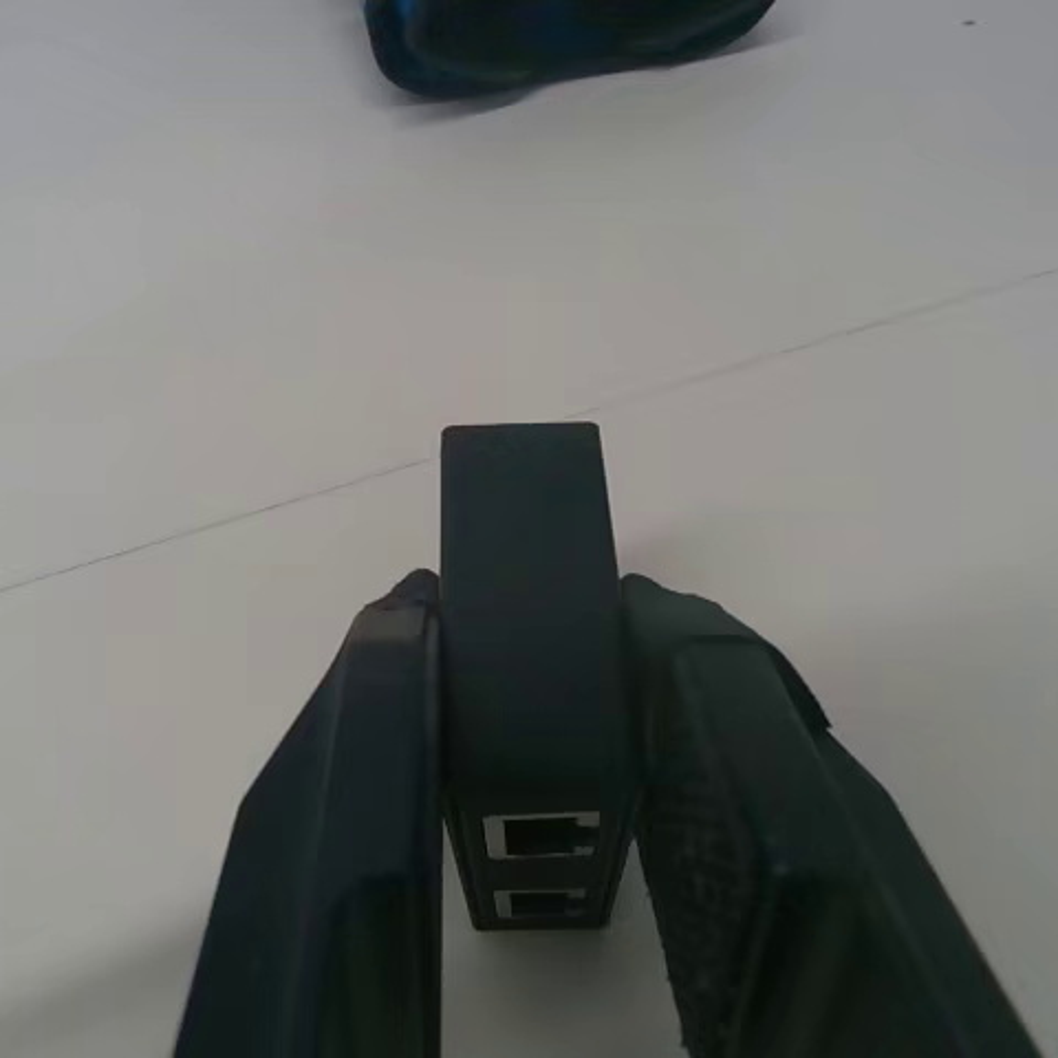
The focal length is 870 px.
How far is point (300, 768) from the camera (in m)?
0.065
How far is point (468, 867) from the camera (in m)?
0.087
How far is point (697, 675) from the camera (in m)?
0.069
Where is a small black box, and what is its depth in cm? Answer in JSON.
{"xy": [521, 640], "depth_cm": 8.1}
